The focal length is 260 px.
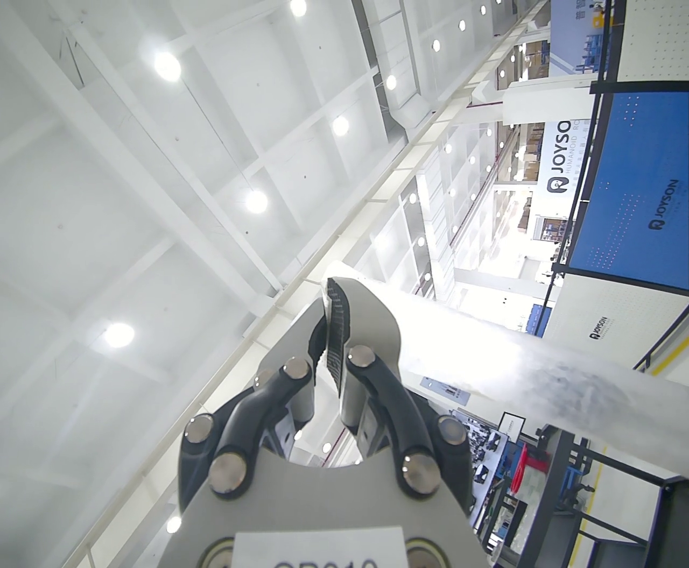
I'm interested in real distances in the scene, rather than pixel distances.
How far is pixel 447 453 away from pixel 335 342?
0.180 ft

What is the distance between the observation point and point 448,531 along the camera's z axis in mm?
49

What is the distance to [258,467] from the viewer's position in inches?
2.39

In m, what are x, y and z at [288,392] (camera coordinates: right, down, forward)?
(-0.014, 0.032, 0.078)

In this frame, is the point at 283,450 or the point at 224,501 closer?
the point at 224,501

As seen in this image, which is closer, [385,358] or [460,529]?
[460,529]

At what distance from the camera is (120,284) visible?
2.525 metres

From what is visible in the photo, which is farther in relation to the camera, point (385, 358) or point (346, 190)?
point (346, 190)

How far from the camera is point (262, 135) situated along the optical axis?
9.956 ft

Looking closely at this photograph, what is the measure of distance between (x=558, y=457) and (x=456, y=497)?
0.717 metres

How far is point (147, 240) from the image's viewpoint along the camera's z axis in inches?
103.20

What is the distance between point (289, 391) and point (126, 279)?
125.64 inches

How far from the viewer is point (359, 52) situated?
3.393m

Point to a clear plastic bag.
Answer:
(538, 366)

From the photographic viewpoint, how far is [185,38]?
2.306 m

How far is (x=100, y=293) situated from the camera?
2.486 m

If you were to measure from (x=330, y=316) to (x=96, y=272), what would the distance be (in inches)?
128.29

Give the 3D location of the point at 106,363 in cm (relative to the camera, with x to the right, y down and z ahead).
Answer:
(-236.9, 81.6, 266.5)
